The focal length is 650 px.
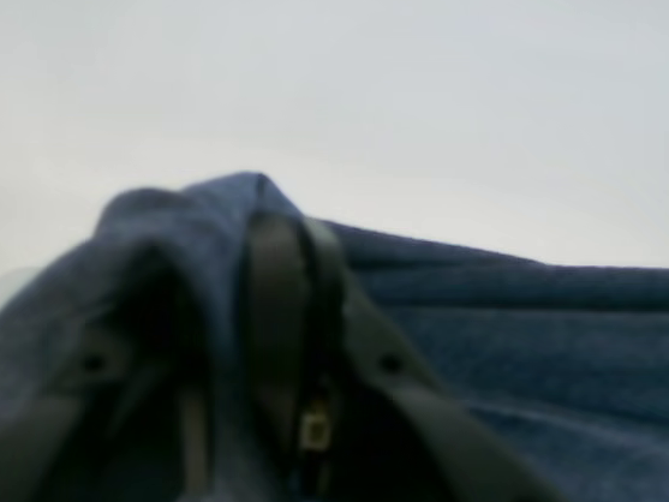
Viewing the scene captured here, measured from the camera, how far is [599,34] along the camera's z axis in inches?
20.91

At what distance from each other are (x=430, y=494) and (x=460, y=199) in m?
0.56

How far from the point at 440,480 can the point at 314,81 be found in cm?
52.9

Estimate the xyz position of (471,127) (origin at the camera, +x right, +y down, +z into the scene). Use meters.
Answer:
(0.112, -0.102, 0.580)

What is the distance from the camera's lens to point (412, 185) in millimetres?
619

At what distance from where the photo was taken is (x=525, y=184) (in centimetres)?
60.5

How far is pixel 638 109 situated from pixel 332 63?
246mm

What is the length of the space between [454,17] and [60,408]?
0.51m

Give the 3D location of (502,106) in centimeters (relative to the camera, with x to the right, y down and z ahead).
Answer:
(13.4, -11.7, 56.7)

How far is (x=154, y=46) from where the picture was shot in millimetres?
568

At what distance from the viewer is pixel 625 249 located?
0.63 metres

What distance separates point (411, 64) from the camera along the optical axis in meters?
0.55

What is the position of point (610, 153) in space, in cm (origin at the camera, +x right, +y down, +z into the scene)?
(22.5, -7.9, 58.1)

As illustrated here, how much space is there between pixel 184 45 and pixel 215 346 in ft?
1.70

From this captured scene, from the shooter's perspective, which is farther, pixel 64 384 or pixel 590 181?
pixel 590 181

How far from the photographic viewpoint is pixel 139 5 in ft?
1.80

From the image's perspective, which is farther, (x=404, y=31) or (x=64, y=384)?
(x=404, y=31)

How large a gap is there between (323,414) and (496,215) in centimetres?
55.2

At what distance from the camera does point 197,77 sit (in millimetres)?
579

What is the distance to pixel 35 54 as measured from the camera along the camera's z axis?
0.58 meters
